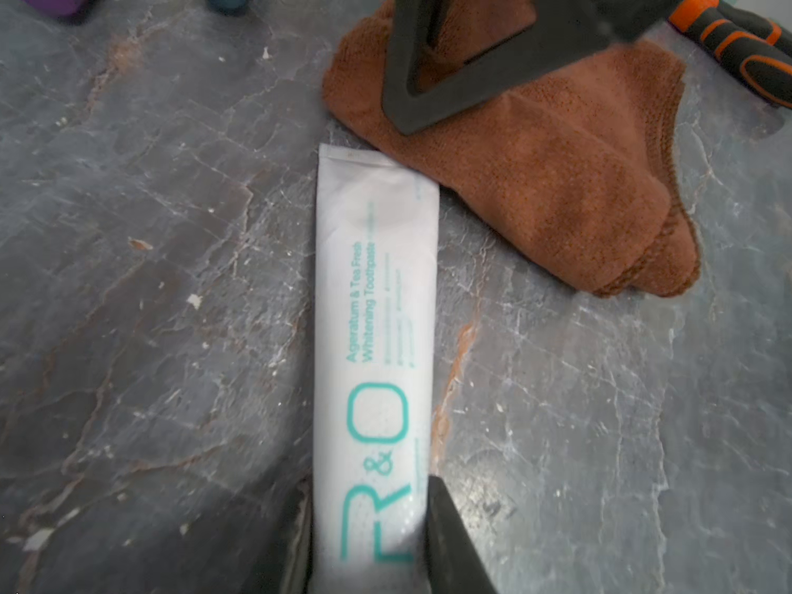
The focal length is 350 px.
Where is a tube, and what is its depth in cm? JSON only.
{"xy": [376, 306], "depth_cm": 10.2}
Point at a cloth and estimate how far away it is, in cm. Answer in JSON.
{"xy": [540, 181], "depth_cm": 13.2}
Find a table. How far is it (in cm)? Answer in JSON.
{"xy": [76, 273], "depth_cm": 10.4}
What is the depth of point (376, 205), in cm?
12.0
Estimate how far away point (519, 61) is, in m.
0.092
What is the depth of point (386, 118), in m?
0.135
